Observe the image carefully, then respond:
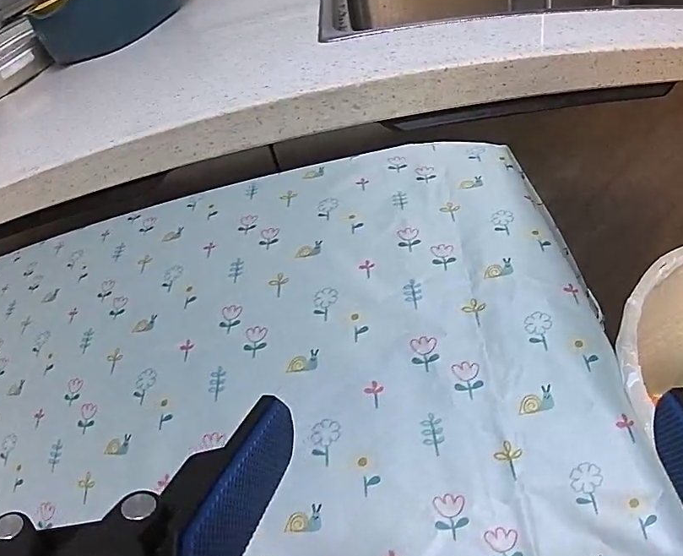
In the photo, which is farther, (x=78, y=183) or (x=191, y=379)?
(x=78, y=183)

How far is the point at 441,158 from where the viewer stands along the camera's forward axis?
424 millimetres

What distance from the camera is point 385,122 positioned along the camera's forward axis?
0.443 metres

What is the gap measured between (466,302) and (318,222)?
14.0 cm

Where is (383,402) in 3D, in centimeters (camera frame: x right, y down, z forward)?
(2.1, 6.8, 27.8)

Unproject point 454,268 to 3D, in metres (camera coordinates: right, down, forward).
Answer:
(0.073, -0.006, 0.333)

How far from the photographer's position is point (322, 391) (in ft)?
0.961

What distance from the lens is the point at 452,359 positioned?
286 millimetres

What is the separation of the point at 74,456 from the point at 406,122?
37.5 centimetres

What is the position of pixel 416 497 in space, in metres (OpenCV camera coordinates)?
(0.032, 0.107, 0.236)

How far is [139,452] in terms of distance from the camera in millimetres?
292

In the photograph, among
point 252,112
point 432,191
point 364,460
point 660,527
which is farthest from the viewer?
point 252,112

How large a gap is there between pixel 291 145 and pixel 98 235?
0.687 ft

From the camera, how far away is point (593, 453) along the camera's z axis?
0.225 meters

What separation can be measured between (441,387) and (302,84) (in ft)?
0.943

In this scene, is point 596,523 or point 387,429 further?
point 387,429

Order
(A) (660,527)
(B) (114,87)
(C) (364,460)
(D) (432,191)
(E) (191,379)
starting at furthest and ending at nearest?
(B) (114,87) → (D) (432,191) → (E) (191,379) → (C) (364,460) → (A) (660,527)

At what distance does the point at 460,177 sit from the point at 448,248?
84 mm

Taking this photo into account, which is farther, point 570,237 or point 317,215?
point 570,237

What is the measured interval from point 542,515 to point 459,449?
0.177ft

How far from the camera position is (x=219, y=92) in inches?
18.06

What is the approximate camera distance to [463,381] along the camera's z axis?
0.274 meters

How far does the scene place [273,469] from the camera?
0.101m
